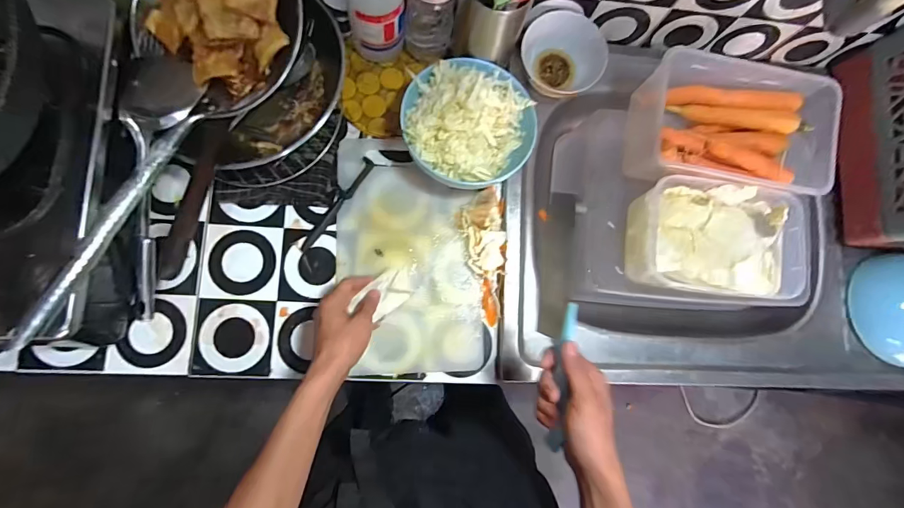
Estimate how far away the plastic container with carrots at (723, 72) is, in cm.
51.8
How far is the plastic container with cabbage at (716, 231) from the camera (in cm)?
52.0
